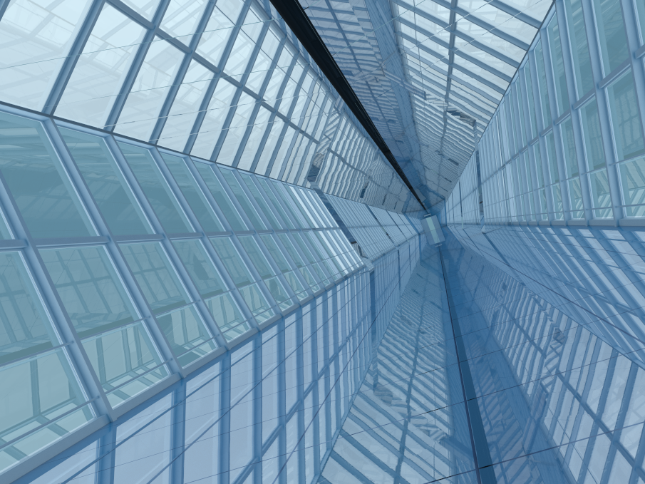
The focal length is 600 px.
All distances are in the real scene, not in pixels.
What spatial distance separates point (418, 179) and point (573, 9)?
1388 cm

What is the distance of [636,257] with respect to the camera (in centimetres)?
652

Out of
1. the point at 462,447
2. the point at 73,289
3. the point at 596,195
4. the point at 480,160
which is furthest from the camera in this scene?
the point at 73,289

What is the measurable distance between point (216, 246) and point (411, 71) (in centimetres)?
2097

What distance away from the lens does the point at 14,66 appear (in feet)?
23.1

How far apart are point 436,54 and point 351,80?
236cm

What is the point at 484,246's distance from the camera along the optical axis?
53.2ft

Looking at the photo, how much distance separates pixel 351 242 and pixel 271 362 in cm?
1833

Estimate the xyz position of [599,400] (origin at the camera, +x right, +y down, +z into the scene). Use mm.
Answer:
(1221, 659, 3014)

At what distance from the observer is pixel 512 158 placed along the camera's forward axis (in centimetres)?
2199

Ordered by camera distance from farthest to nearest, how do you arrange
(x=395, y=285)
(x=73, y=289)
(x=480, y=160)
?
(x=73, y=289) → (x=480, y=160) → (x=395, y=285)

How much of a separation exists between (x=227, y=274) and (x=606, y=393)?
10934 millimetres

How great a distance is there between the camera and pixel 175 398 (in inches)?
302

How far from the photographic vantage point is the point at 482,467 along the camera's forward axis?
2746mm

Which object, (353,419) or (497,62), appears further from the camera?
(497,62)

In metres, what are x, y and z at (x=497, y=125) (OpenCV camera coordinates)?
(7.11, -4.63, 24.43)

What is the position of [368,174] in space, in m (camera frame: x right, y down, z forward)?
(2.11, -2.97, 27.73)

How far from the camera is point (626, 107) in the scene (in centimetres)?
2465

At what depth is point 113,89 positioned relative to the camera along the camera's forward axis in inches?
339

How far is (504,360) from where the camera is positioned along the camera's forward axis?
427 cm

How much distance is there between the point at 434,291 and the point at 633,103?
1995 centimetres

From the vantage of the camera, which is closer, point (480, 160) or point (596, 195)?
point (596, 195)

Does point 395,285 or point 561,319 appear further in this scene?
point 395,285
